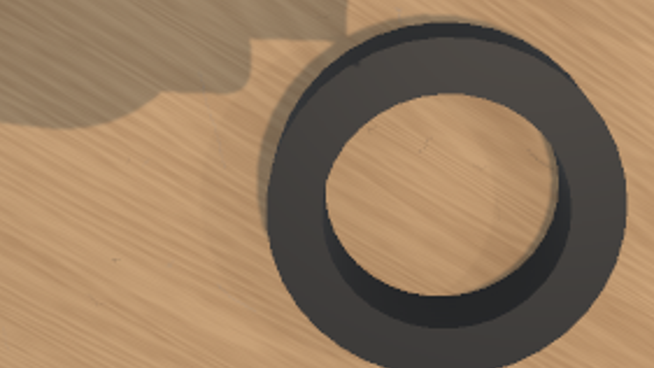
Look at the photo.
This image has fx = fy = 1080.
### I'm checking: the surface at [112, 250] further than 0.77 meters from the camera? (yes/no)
No.

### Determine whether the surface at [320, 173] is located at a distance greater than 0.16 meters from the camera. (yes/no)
Yes.

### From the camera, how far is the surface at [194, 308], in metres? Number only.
0.369

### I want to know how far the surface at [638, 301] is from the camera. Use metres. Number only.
0.362

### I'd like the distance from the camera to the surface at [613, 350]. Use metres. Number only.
0.368

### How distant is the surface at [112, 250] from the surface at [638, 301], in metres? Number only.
0.176

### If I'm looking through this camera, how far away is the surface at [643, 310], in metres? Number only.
0.363

